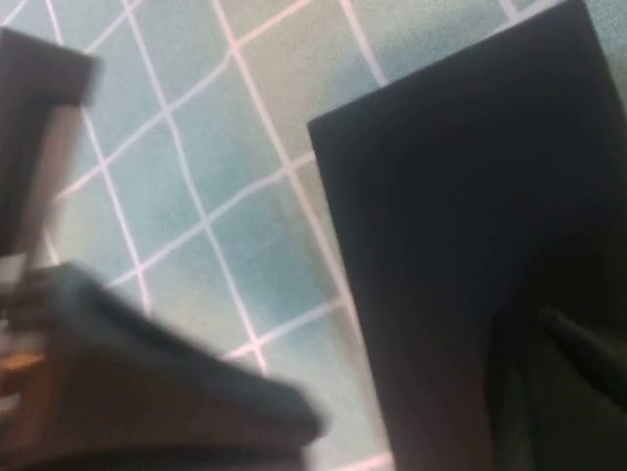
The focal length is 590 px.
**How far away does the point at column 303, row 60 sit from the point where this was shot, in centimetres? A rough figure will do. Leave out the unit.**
23

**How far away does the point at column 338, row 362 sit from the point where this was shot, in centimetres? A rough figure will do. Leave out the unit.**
21

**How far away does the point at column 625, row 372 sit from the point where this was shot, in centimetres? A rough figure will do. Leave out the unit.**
9

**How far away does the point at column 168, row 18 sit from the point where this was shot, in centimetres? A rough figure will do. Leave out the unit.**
27

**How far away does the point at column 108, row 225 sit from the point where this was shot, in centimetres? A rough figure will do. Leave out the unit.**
27

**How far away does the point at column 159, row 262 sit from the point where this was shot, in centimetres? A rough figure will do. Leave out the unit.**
26

